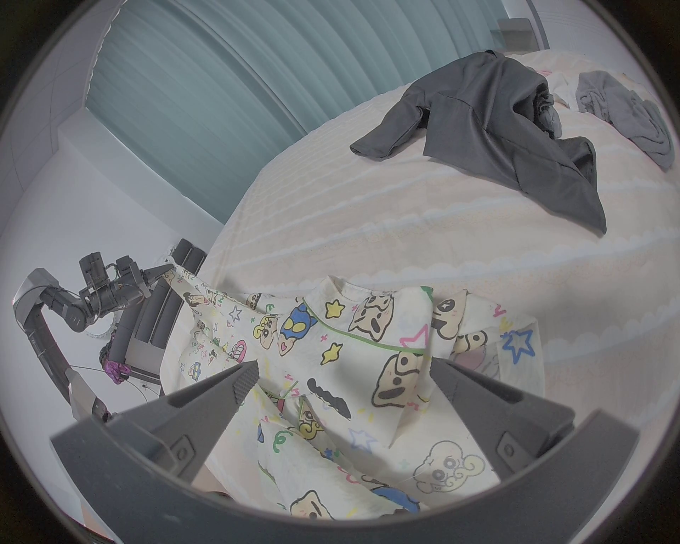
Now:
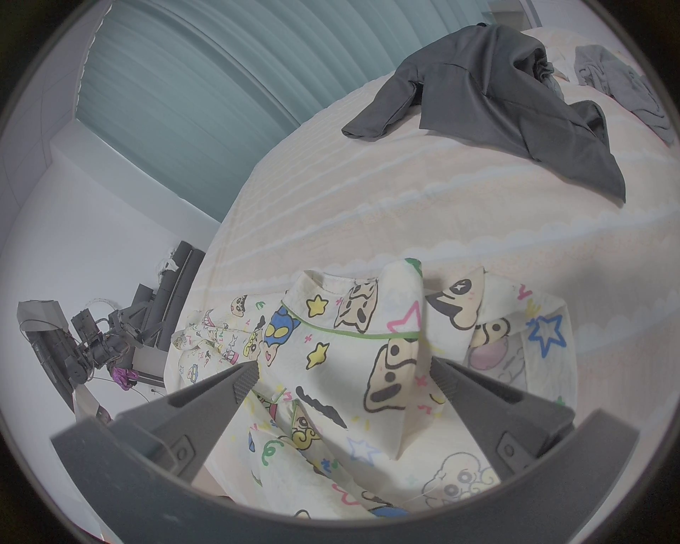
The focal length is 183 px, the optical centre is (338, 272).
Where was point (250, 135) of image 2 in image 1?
[258, 139]
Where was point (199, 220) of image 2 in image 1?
[201, 219]
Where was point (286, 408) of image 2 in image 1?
[293, 403]
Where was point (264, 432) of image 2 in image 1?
[274, 423]
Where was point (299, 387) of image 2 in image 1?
[311, 379]
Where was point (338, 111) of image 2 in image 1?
[345, 124]
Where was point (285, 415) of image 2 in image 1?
[292, 409]
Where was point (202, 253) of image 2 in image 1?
[202, 252]
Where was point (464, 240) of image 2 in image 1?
[455, 263]
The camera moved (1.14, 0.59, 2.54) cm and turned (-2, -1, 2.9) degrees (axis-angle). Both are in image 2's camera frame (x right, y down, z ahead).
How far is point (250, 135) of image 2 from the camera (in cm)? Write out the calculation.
Match in image 1: (258, 139)
Lens distortion: too large to triangulate
Depth by eye: about 117.1 cm
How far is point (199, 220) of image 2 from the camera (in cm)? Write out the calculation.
Match in image 1: (201, 219)
Lens distortion: too large to triangulate
Depth by eye: about 190.0 cm
